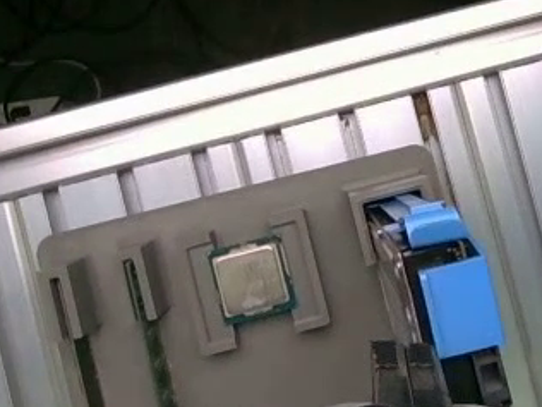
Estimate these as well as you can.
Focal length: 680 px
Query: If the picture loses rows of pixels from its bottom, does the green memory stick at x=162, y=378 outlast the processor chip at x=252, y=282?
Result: no
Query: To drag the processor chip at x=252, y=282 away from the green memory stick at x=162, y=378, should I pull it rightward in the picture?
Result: yes
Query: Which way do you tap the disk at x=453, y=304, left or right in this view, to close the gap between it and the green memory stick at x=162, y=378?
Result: left
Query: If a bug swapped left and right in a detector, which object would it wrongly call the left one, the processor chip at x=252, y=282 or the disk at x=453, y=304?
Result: the disk
